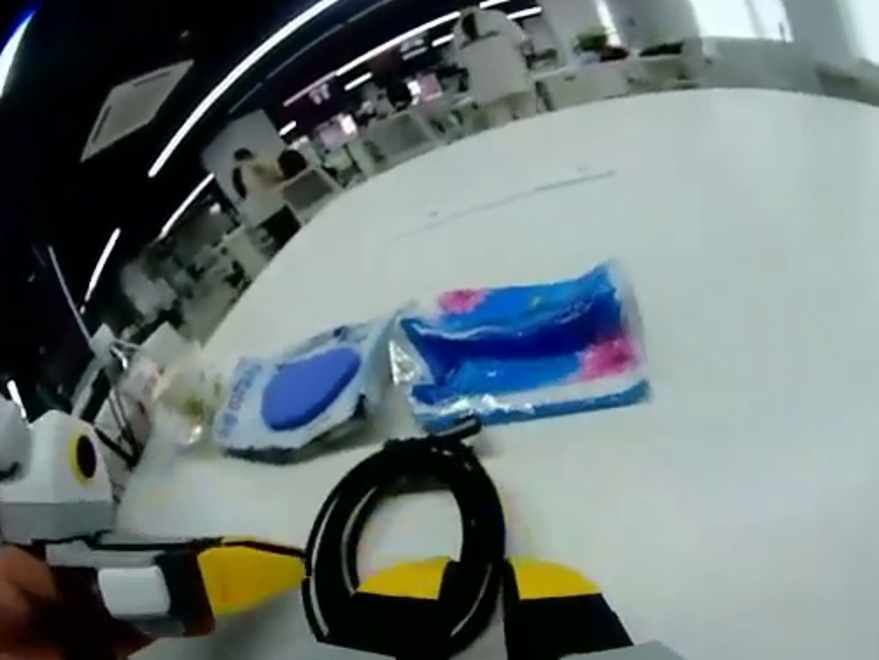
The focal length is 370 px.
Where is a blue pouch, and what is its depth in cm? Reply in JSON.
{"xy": [524, 352], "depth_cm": 20.1}
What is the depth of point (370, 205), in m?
0.680
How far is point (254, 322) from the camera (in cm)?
50.8
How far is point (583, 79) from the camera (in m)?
2.095
